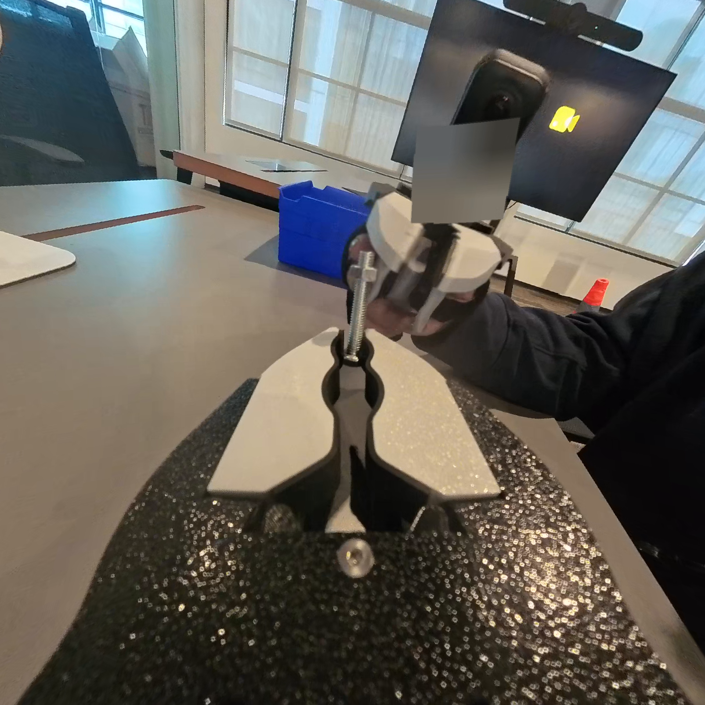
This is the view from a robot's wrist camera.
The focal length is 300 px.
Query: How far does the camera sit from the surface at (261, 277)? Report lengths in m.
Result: about 0.40m
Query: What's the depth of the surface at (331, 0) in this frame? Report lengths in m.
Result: about 2.96m
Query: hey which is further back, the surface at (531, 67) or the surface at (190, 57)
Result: the surface at (190, 57)
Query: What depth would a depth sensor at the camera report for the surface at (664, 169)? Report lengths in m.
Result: about 3.22m
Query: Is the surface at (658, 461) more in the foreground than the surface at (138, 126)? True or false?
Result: true
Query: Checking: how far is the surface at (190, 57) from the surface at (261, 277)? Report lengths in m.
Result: about 4.32m
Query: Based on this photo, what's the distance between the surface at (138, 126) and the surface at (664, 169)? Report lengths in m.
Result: about 5.66m
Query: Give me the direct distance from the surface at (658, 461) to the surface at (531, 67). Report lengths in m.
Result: about 0.28m
